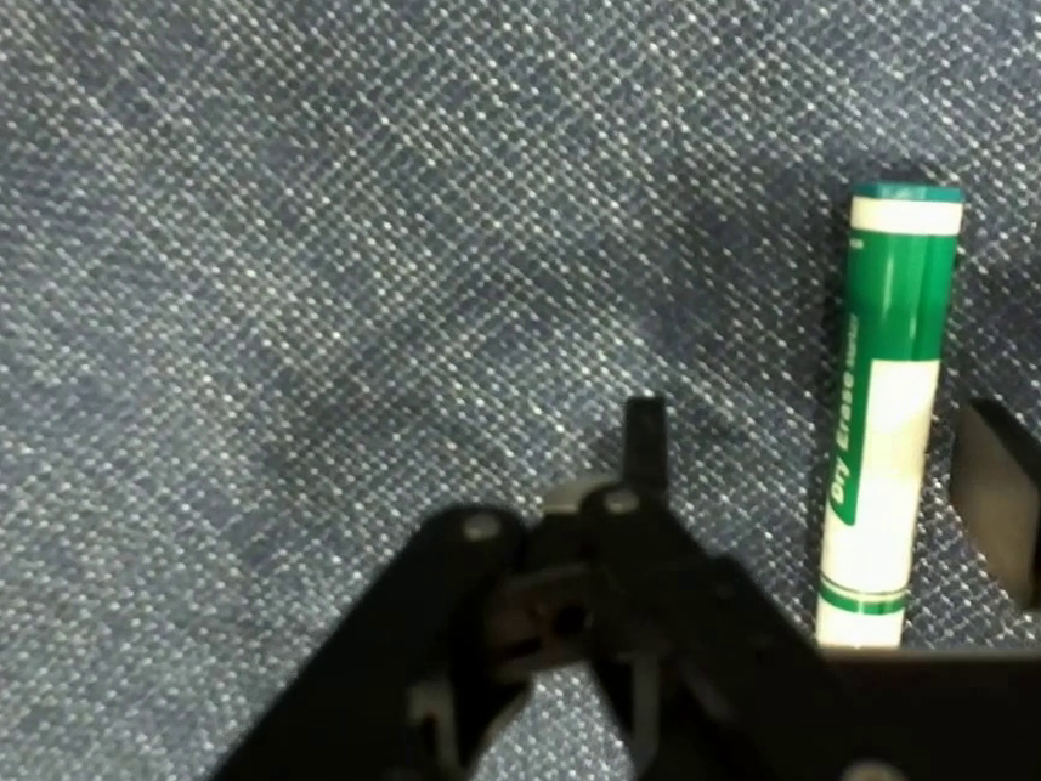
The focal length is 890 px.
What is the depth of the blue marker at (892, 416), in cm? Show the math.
Real span ≈ 1.7 cm
Opposite edges: (840, 411), (931, 420)
Apparent span = √((931 - 840)² + (420 - 411)²) = 91 px
Distance = focal length · real span / apparent span = 890 · 1.7 / 91 = 16.6 cm
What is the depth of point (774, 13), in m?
0.168
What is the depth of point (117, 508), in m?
0.201
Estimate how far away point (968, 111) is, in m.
0.169
